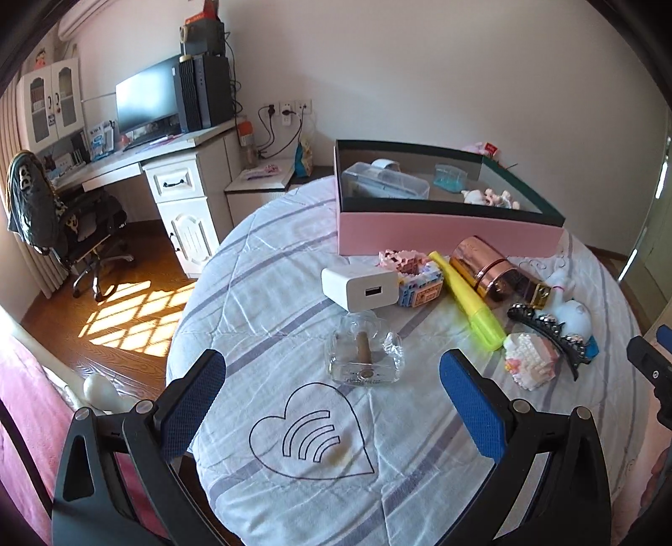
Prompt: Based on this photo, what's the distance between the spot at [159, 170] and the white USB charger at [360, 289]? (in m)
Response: 1.099m

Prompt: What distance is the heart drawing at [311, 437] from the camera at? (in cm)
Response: 12.3cm

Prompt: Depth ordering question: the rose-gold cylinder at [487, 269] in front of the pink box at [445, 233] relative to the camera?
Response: yes

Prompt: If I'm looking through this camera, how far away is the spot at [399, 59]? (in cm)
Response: 92.6cm

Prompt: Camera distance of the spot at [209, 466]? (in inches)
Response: 4.2in

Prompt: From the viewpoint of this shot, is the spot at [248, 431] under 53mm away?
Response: no

